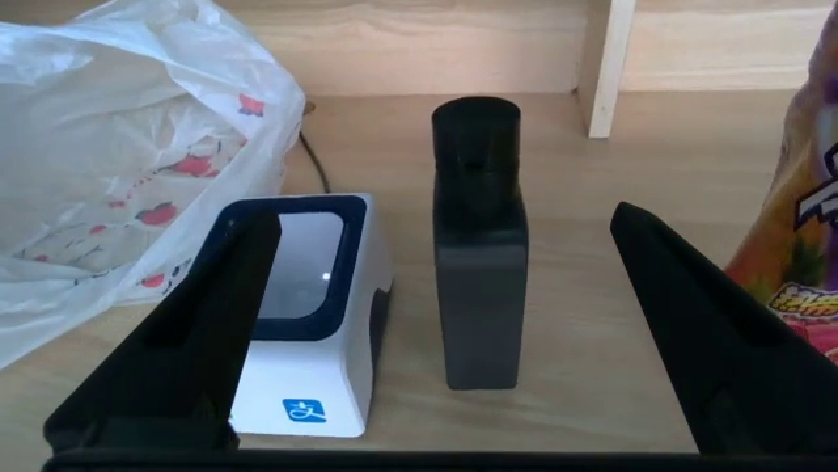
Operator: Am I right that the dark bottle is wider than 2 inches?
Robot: No.
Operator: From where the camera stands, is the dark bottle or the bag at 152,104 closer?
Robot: dark bottle
